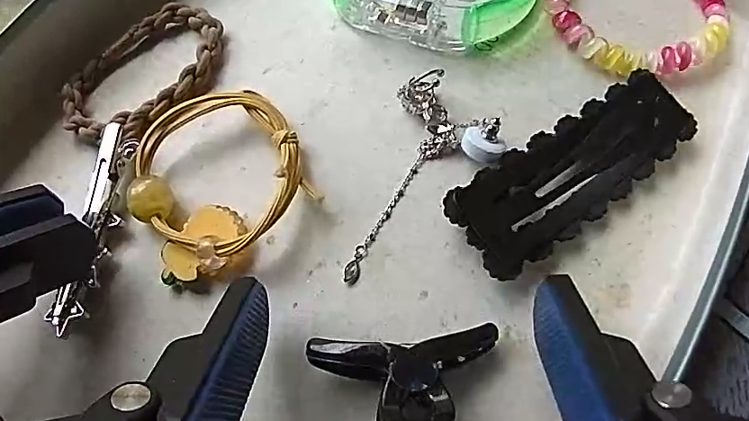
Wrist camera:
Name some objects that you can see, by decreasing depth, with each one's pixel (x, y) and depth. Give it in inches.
- brown braided bracelet: [196, 77]; 6.5 in
- black hair clip: [515, 210]; 5.4 in

